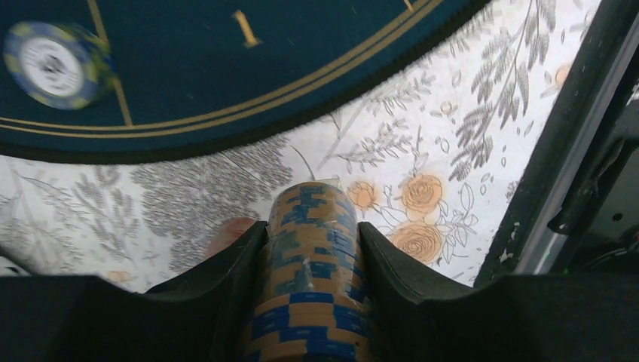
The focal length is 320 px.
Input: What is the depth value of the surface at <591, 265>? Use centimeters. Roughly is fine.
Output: About 22cm
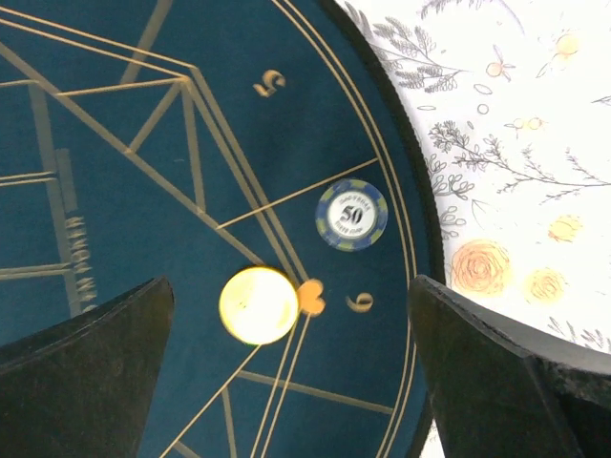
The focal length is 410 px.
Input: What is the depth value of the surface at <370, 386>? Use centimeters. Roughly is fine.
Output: About 28cm
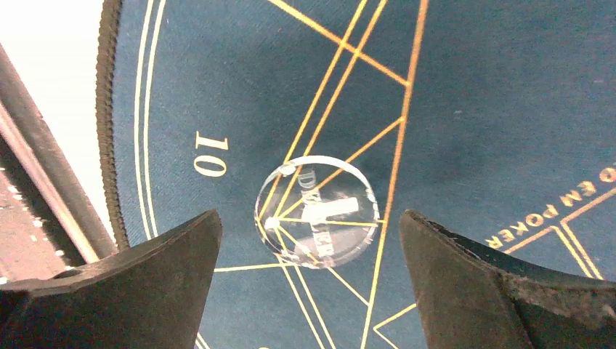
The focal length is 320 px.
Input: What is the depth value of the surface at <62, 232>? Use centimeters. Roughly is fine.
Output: About 19cm
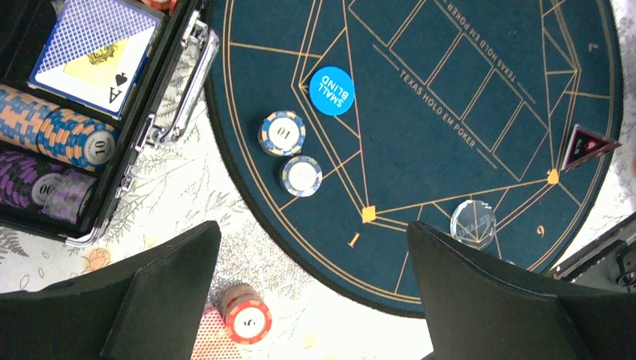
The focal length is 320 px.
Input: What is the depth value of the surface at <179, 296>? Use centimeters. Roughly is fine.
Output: About 10cm
